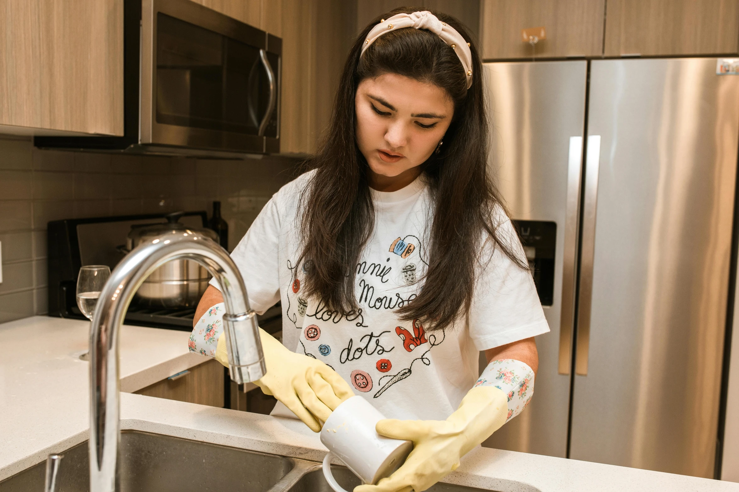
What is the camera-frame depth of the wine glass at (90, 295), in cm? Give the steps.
Opposite edges: (107, 265), (86, 317)
Real size across the view ~ 11.9 cm
Apparent size = sqrt((107 - 86)**2 + (317 - 265)**2) = 56 px
Focal length ~ 620 px
Distance = focal length * real size / apparent size = 620 * 11.9 / 56 = 131.8 cm
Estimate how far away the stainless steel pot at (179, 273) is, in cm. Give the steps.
Opposite edges: (174, 212), (173, 308)
Real size across the view ~ 27.2 cm
Apparent size = sqrt((174 - 173)**2 + (308 - 212)**2) = 96 px
Distance = focal length * real size / apparent size = 620 * 27.2 / 96 = 175.7 cm
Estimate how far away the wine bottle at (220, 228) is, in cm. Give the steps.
Opposite edges: (212, 202), (227, 249)
Real size across the view ~ 18.1 cm
Apparent size = sqrt((227 - 212)**2 + (249 - 202)**2) = 49 px
Distance = focal length * real size / apparent size = 620 * 18.1 / 49 = 229.0 cm
